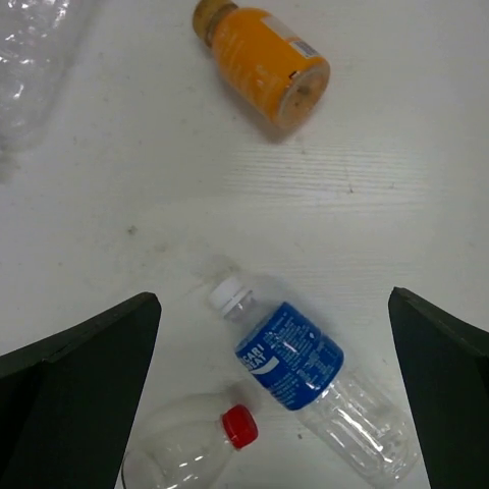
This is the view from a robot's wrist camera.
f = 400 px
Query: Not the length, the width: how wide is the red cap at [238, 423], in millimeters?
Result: 25 millimeters or so.
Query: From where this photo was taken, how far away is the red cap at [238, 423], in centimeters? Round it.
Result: Looks like 33 centimeters.
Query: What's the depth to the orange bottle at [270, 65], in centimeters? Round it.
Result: Close to 29 centimeters.
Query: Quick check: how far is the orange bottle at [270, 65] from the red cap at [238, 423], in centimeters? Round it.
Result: Close to 28 centimeters.
